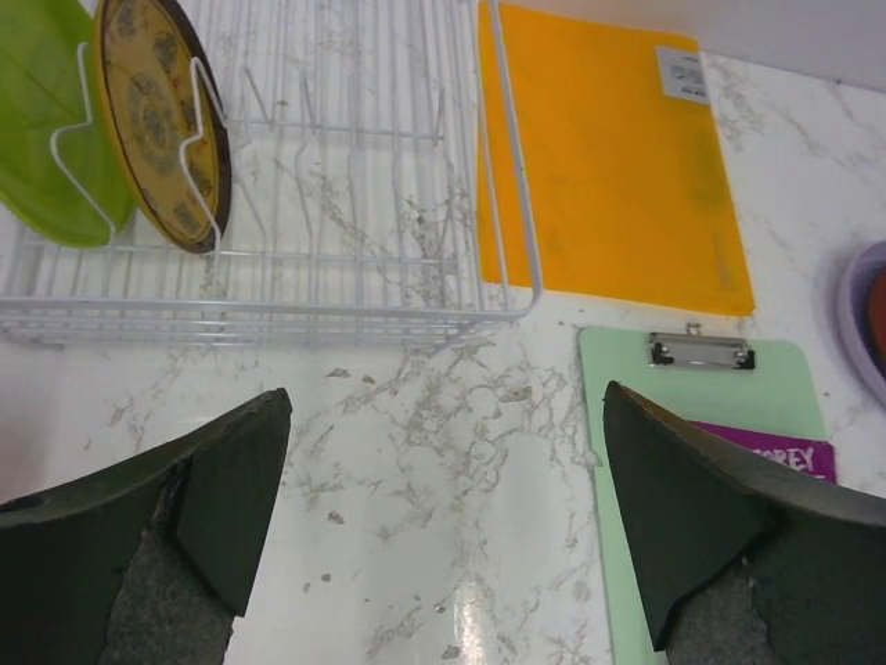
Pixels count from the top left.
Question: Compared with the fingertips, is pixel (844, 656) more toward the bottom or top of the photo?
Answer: bottom

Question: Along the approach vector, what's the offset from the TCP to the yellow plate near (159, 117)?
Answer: approximately 8.7 inches

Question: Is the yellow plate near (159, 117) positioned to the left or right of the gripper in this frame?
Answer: left

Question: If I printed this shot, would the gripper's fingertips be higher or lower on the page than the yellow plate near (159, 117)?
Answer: lower

